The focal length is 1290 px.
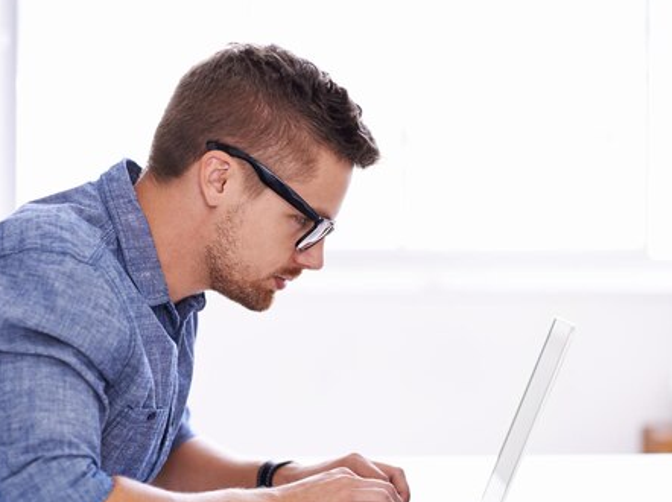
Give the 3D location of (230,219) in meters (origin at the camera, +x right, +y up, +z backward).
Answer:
(-0.13, 0.04, -1.60)

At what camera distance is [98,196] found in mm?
1583

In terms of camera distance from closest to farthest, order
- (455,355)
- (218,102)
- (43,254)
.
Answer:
(43,254) → (218,102) → (455,355)

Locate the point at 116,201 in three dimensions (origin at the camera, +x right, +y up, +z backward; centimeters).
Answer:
(-27, 6, -157)

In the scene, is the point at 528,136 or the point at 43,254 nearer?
the point at 43,254

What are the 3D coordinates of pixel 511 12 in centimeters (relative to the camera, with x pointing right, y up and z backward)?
(57, 77, -421)

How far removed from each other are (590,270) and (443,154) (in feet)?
2.02

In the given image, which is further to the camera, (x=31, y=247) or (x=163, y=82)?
(x=163, y=82)

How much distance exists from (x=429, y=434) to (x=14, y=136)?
67.4 inches

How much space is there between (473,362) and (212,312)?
2.81ft

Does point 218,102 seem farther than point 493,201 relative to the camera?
No

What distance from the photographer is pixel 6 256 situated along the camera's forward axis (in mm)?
1371

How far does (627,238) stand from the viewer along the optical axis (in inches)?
168

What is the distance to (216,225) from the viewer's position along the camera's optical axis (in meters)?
1.60

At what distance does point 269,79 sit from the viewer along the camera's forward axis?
1.62 meters

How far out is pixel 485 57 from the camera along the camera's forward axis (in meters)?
4.23

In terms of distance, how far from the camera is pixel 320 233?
162 centimetres

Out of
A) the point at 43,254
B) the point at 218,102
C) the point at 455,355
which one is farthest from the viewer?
the point at 455,355

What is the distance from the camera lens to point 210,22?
4.26 meters

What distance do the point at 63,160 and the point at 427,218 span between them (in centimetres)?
124

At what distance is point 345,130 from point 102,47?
2.80 metres

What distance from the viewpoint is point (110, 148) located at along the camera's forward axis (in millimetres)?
4316

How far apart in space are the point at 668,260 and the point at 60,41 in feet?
6.99
